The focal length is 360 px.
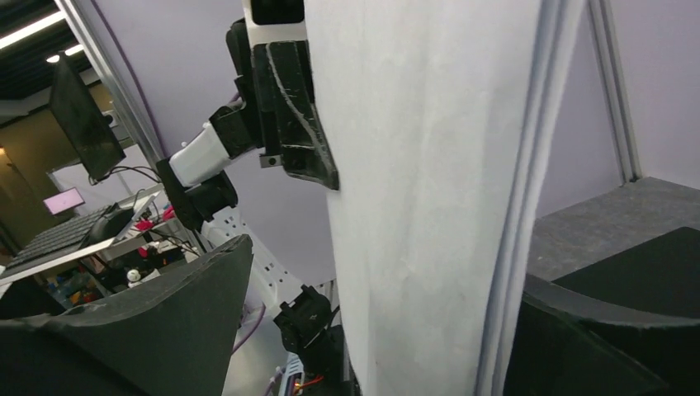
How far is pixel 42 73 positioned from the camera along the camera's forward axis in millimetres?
3346

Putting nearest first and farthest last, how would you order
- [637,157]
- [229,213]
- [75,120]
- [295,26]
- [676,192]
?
[295,26] < [229,213] < [676,192] < [75,120] < [637,157]

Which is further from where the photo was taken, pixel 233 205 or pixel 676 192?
pixel 676 192

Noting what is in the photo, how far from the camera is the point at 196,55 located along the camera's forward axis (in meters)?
0.774

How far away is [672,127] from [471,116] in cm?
88.9

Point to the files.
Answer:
(421, 207)

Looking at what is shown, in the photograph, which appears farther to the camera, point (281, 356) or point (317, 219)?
point (317, 219)

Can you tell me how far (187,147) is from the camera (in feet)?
1.689

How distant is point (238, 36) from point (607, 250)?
670 mm

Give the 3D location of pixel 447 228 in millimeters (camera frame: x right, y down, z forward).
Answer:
(21, 6, 76)

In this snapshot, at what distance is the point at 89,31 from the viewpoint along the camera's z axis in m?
0.744

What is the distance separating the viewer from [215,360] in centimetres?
10.9

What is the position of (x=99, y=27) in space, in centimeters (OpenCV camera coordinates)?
(-53.1, -36.7, 75.4)

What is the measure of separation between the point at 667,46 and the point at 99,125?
1063mm

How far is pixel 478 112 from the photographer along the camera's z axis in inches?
2.38

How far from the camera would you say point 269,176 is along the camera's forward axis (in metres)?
0.848

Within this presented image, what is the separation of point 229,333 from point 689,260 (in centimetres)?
68.3

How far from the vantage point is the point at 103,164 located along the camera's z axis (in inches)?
29.31
